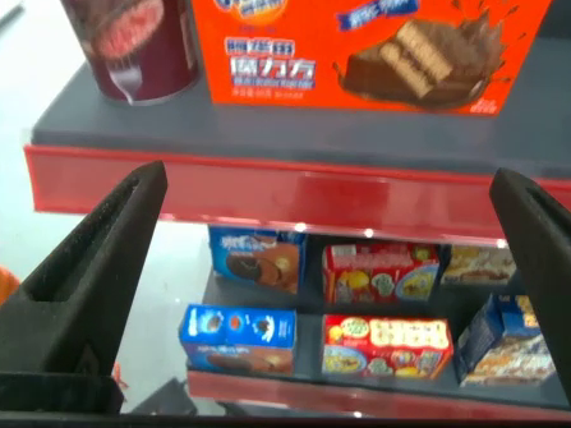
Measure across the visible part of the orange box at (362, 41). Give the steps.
Physical size ≈ 16.8 cm
Edges: (201, 41), (532, 41)
Size in the image = 532 − 201 = 331 px
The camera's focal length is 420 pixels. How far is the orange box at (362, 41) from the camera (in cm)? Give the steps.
Depth = focal length × physical size / size in the image = 420 × 16.8 / 331 = 21.3 cm
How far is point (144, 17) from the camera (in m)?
0.22
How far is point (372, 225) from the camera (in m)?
0.24
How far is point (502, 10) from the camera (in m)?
0.20
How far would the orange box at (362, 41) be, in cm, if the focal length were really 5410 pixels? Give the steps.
Depth = focal length × physical size / size in the image = 5410 × 16.8 / 331 = 274.6 cm
